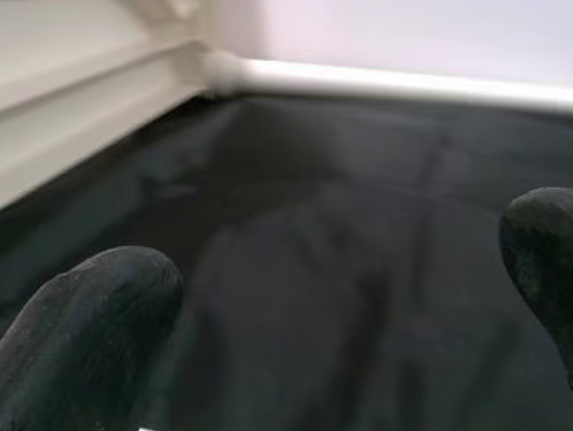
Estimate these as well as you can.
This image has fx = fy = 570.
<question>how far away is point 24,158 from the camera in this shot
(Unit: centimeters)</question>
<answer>around 33 centimeters</answer>
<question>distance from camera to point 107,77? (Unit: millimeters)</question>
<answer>around 403 millimeters</answer>
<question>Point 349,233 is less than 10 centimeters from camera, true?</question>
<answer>no</answer>
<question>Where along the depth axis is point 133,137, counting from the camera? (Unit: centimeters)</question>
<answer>around 43 centimeters</answer>
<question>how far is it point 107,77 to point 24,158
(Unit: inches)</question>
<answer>around 4 inches</answer>
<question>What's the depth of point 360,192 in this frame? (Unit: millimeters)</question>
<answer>around 335 millimeters</answer>
